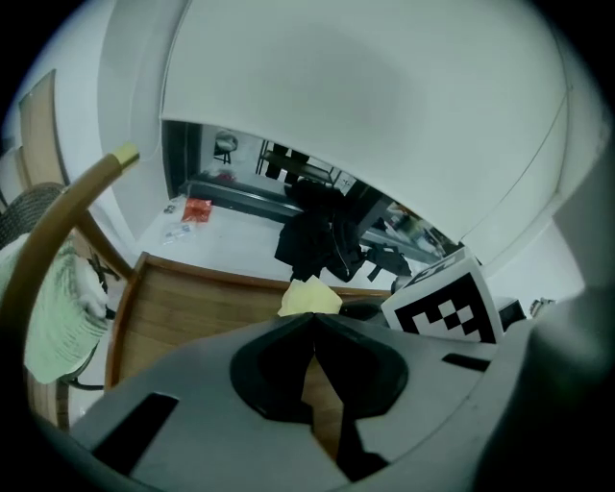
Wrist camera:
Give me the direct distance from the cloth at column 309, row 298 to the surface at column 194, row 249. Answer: Just about 19 inches.
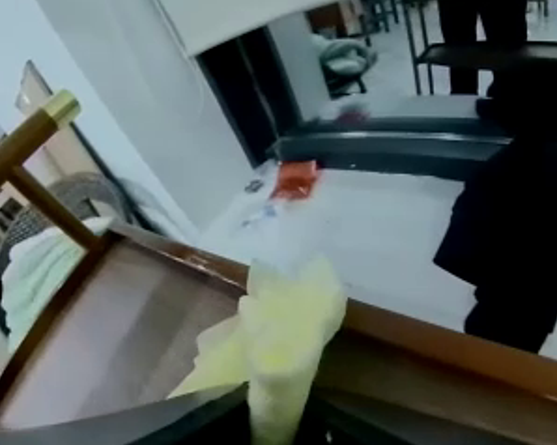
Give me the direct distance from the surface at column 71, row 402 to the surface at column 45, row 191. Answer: Just about 7 inches.
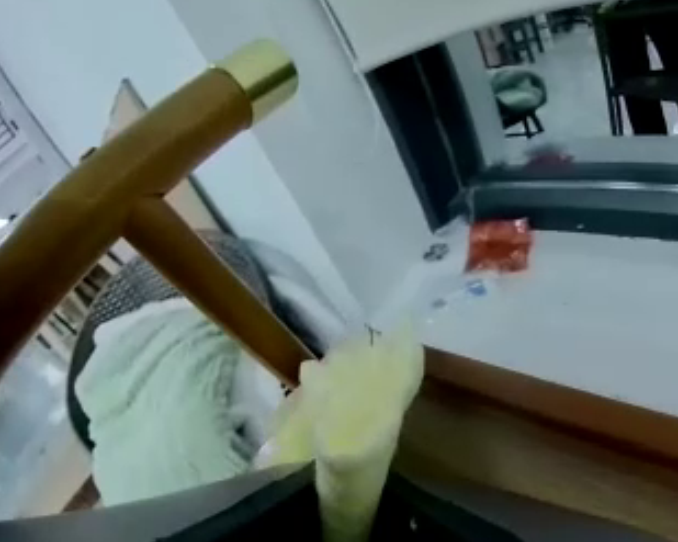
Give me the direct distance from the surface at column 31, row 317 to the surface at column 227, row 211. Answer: Just about 26 inches.
